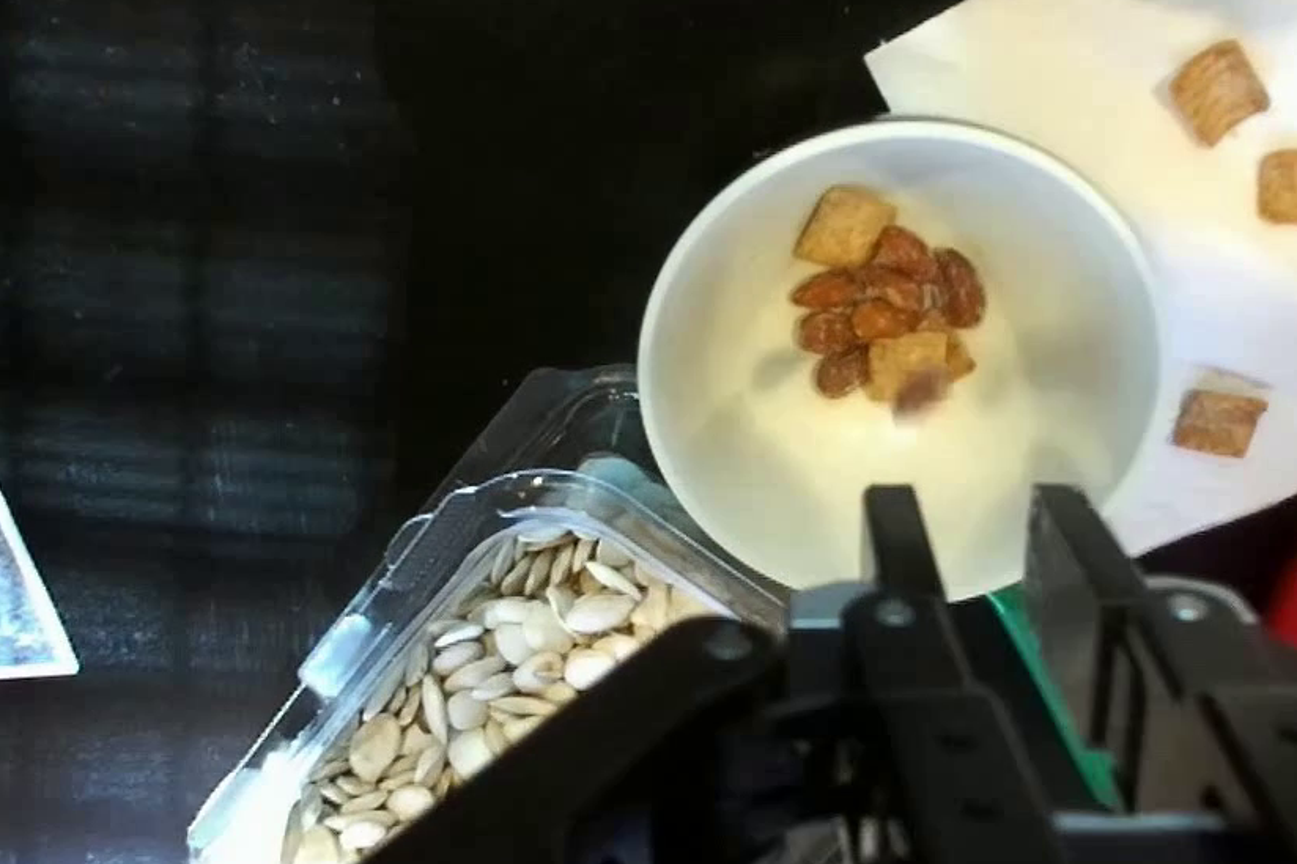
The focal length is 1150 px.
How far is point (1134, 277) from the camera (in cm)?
23.8
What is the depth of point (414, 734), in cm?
32.3
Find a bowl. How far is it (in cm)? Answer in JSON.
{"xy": [828, 469], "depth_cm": 30.4}
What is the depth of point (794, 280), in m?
0.288
